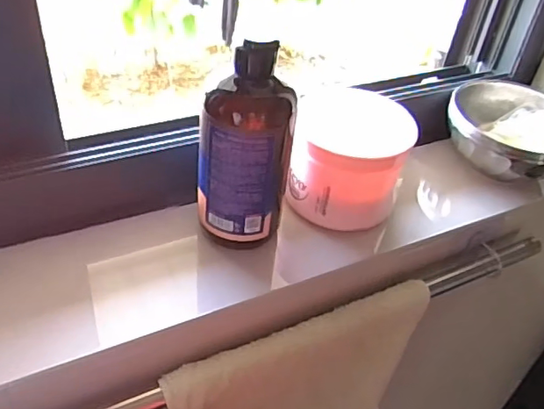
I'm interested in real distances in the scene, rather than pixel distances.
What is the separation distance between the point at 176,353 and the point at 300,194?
0.17 meters

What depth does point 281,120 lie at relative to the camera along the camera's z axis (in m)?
0.39

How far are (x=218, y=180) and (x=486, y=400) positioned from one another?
33.64 inches

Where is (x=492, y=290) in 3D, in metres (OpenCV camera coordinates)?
(0.383, 0.151, 0.952)

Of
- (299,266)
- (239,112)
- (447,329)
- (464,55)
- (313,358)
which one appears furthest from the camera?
(447,329)

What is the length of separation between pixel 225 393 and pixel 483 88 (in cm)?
41.3

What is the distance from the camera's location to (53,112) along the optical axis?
45.7cm

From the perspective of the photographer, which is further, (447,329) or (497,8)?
(447,329)

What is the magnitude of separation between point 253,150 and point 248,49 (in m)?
0.07

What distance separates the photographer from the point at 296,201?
1.594 feet

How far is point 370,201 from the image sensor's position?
1.560 feet

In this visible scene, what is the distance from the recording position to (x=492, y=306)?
3.148 ft

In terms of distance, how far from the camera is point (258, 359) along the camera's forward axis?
418 mm

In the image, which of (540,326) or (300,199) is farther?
(540,326)

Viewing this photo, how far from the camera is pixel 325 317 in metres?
0.46

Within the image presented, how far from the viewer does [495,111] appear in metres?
0.60

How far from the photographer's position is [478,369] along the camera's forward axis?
1.01 meters

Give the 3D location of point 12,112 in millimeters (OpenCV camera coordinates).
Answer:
(-203, -72, 433)

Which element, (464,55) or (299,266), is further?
(464,55)

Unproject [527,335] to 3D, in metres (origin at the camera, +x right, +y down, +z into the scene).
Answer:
(0.434, 0.223, 0.928)

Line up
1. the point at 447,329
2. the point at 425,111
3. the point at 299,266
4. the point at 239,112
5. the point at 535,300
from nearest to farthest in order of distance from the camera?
1. the point at 239,112
2. the point at 299,266
3. the point at 425,111
4. the point at 535,300
5. the point at 447,329

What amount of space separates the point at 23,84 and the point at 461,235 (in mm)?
400

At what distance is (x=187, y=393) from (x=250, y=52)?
9.60 inches
